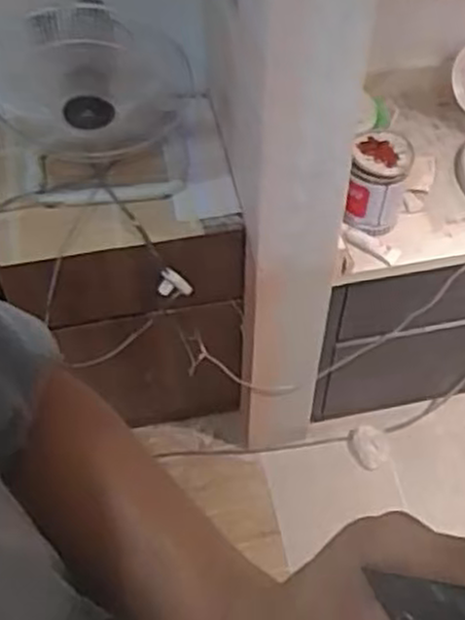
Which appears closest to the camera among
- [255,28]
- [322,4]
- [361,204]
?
[322,4]

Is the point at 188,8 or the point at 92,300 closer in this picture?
the point at 188,8

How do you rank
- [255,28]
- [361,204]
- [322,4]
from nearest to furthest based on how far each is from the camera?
[322,4], [255,28], [361,204]

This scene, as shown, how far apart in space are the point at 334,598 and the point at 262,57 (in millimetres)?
1352

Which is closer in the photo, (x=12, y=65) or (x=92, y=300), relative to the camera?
(x=12, y=65)

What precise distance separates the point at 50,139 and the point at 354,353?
97.0 centimetres

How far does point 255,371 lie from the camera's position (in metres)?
2.085

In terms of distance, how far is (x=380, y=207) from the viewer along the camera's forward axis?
1.739 m

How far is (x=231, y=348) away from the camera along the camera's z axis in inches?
78.94

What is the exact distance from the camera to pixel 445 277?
1877 mm

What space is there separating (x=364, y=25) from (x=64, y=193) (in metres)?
0.808

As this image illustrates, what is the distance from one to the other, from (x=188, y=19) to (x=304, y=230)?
50.9 cm

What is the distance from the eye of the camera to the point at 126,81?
155.6 centimetres

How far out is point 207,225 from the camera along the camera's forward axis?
5.741 ft

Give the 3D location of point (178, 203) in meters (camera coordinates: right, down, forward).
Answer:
(-0.126, -0.248, 1.766)

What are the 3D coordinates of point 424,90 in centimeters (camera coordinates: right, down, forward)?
(53.1, -60.7, 206.2)

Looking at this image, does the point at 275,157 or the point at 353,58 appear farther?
the point at 275,157

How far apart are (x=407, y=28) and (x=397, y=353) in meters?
0.867

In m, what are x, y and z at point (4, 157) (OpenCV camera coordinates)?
(-0.527, -0.353, 1.744)

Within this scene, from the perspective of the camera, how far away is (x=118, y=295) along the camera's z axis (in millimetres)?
1853

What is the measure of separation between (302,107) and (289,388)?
0.922m

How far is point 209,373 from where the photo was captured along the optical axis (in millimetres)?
2068

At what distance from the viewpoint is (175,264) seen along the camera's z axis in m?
1.749
